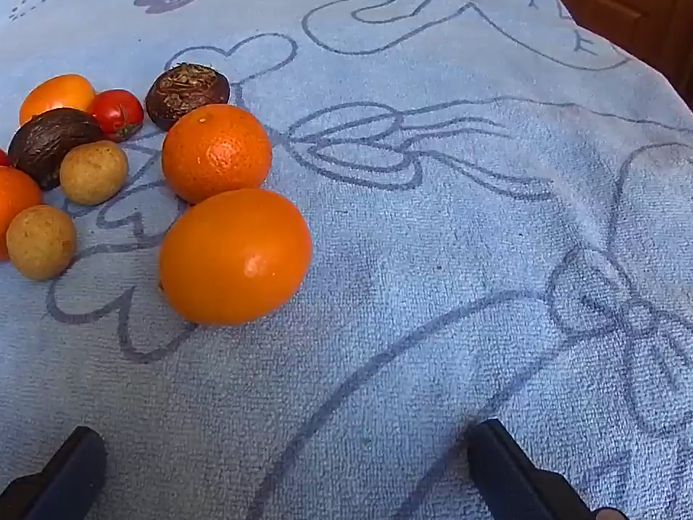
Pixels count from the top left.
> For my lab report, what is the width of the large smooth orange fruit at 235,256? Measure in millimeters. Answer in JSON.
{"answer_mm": 43}
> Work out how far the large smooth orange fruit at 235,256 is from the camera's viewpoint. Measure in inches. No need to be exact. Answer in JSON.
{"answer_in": 4}
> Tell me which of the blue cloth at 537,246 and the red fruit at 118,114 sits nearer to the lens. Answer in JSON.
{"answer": "blue cloth"}
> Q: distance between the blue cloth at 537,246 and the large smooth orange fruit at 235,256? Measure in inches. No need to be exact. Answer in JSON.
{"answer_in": 4}
